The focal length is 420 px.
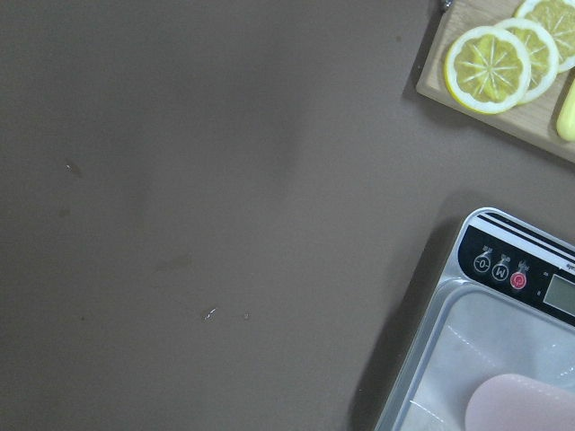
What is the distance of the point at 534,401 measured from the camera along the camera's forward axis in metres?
0.226

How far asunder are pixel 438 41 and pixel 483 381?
0.748ft

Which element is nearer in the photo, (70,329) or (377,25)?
(70,329)

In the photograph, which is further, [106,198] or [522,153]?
[522,153]

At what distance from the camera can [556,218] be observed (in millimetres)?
314

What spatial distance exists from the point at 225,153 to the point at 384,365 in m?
0.187

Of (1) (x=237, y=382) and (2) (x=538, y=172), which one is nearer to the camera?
(1) (x=237, y=382)

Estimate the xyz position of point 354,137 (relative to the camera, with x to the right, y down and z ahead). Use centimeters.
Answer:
(4.7, -5.7, 29.5)

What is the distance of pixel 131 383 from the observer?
0.914 feet

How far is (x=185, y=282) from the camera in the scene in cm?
28.2

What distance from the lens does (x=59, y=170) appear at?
272 millimetres

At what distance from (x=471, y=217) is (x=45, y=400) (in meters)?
0.307

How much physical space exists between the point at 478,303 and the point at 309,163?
14.3cm

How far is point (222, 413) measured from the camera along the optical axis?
0.937 ft

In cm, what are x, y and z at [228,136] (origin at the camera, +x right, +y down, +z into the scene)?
(-4.0, -5.6, 28.5)

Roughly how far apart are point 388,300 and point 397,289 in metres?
0.010

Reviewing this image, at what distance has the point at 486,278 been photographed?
0.284 meters

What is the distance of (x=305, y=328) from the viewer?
11.50 inches

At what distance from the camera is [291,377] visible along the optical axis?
29.1 cm

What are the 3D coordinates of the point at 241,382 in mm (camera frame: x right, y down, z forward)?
(-32, 113, 287)

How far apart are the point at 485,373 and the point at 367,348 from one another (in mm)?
77
